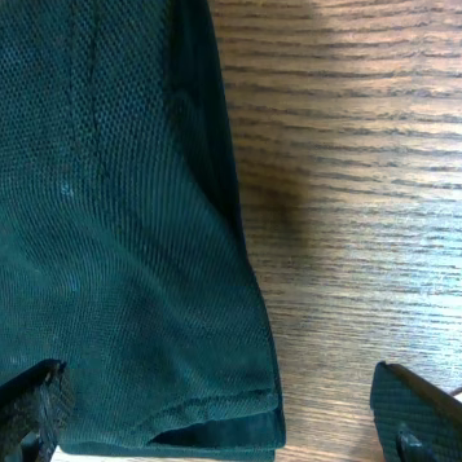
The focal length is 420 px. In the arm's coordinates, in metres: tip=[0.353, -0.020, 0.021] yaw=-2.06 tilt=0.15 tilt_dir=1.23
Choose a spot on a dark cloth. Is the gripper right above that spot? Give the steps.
Dark cloth: pixel (27, 241)
Going straight down, the gripper lands at: (233, 317)
Error right in the image ≈ -0.056 m
Error up in the image ≈ 0.019 m
Image right, in the arm's axes = (cos(yaw), sin(yaw)) = (cos(-2.06), sin(-2.06)) = (-0.470, -0.883)
Image up, in the arm's axes = (-sin(yaw), cos(yaw)) = (0.883, -0.470)
Move = error right × image right + error up × image up = -0.056 × (-0.470, -0.883) + 0.019 × (0.883, -0.470) = (0.043, 0.041) m
Target = tip + move = (0.353, -0.020) + (0.043, 0.041) = (0.396, 0.021) m
Distance to move = √(0.043² + 0.041²) = 0.059 m
Lined up (within 0.02 m)? 0.059 ≥ 0.02, so no
